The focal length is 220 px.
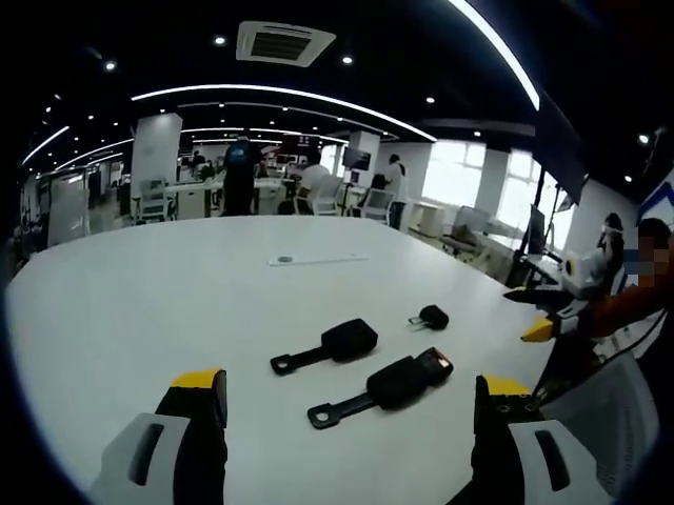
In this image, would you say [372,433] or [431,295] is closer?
[372,433]

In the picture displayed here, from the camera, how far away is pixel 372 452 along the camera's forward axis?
6.94 inches

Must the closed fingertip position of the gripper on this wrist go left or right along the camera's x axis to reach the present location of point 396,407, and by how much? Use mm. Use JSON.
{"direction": "right", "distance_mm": 58}

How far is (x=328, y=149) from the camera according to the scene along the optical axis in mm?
5903

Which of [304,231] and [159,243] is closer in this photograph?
[159,243]

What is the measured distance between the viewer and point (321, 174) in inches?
116.34

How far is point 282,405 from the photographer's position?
0.711ft

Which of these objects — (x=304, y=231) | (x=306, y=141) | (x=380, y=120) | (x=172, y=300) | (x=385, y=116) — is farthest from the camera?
(x=380, y=120)

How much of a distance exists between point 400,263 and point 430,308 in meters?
0.32

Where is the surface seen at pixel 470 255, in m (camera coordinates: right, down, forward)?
(1.614, -0.219, 2.613)

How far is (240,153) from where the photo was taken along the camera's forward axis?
2.38 m

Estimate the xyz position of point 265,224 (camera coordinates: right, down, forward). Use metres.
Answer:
(-0.356, -0.207, 0.918)

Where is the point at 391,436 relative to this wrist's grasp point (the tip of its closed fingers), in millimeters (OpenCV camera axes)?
(46, 126, 82)

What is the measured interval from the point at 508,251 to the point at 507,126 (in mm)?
3171

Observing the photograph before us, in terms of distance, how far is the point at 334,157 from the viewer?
5.81m

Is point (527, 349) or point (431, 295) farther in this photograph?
point (431, 295)

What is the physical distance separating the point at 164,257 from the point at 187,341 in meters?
0.39

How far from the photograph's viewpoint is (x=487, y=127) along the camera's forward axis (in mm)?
3128

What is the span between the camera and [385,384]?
24.0cm

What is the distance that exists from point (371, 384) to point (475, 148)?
232.16 inches

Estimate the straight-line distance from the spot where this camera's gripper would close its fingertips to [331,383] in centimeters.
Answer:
17.0

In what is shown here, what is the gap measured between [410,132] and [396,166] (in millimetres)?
2149

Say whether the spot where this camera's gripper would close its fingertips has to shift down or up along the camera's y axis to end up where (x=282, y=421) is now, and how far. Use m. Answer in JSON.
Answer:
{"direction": "down", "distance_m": 0.105}

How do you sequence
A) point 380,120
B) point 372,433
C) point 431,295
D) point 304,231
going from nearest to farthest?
point 372,433 → point 431,295 → point 304,231 → point 380,120

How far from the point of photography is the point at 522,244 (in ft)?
2.87

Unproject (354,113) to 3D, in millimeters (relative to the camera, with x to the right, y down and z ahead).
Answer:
(187, -4154, 4765)

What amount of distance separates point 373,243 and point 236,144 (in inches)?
105.67
